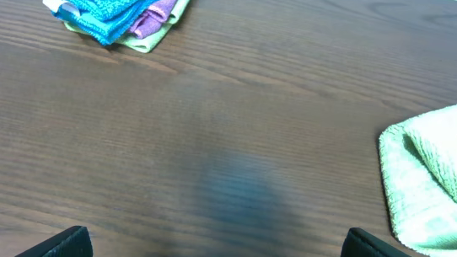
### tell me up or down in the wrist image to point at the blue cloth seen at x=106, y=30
Up.

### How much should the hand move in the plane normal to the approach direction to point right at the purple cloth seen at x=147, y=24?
Left by 72 millimeters, up by 59 millimeters.

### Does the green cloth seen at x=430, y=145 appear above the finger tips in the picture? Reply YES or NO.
YES.

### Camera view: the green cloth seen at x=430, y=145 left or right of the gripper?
Right.

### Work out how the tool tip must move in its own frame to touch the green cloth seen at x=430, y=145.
Right by 206 millimeters, down by 42 millimeters, forward by 161 millimeters.

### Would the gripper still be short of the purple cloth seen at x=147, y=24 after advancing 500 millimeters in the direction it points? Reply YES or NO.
NO.

